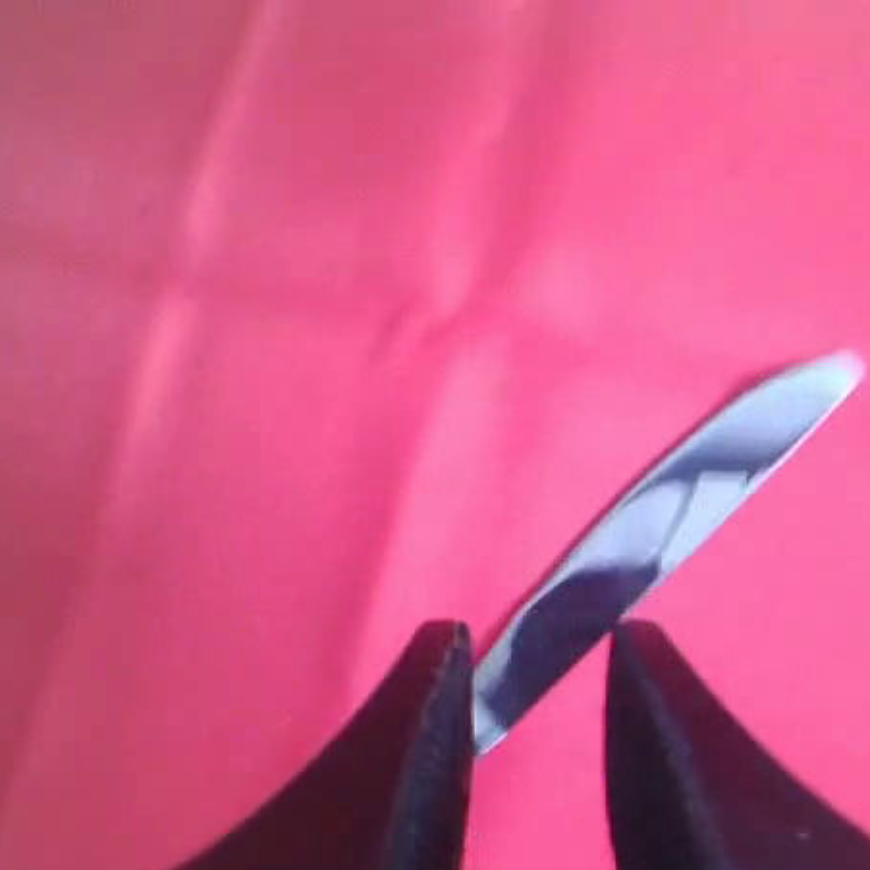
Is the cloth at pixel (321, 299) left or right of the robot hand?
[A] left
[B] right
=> [A]
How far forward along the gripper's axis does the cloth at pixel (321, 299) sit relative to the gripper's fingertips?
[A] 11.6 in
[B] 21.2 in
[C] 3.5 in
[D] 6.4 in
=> [C]
